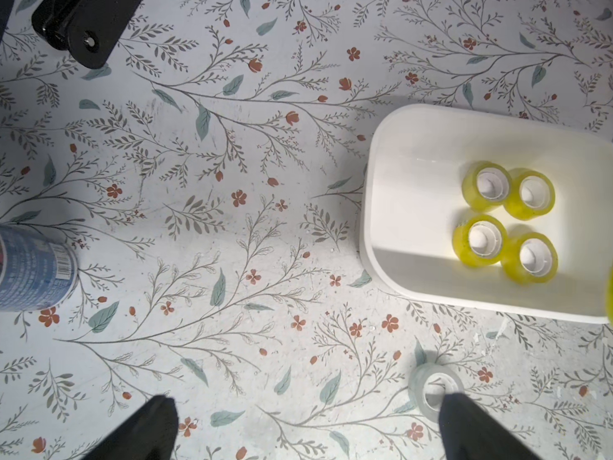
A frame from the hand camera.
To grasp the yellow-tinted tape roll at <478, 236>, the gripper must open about 53mm.
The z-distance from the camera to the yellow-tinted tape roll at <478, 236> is 304mm.
